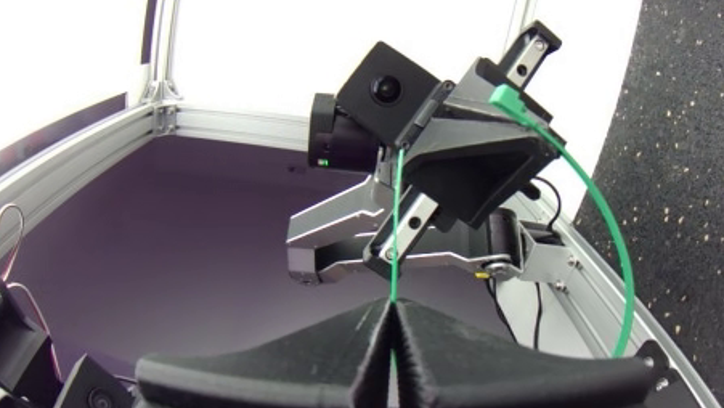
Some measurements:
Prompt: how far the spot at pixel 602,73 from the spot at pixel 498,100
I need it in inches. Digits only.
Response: 18.3

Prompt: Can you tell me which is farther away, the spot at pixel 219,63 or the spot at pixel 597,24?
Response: spot at pixel 219,63

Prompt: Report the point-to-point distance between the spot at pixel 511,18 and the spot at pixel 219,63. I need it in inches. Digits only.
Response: 24.8

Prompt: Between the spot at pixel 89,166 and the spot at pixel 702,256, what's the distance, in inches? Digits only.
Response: 32.5

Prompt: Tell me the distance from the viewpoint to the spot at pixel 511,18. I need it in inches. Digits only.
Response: 25.6

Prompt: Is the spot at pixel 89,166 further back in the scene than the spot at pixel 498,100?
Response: yes

